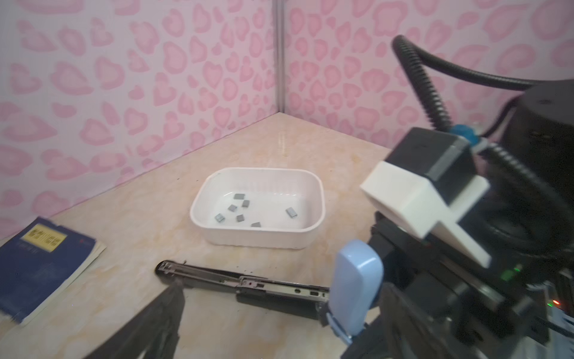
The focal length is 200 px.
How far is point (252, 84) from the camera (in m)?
0.774
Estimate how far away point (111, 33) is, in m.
0.447
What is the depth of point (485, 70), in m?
0.474
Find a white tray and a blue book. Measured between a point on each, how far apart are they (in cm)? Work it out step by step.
White tray: at (276, 190), depth ≈ 47.6 cm
Blue book: at (44, 257), depth ≈ 35.8 cm
Difference in the image plane ≈ 42.4 cm
Depth difference = 47.6 − 35.8 = 11.8 cm
Straight-line distance = √(difference in the image plane² + depth difference²) = √(42.4² + 11.8²) = 44.0 cm
